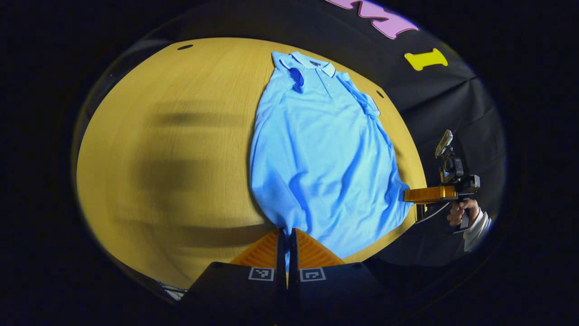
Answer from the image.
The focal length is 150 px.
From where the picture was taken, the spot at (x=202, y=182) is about 0.135 m away.
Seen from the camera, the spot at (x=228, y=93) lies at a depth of 0.183 m.
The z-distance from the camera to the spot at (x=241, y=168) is 0.158 m.
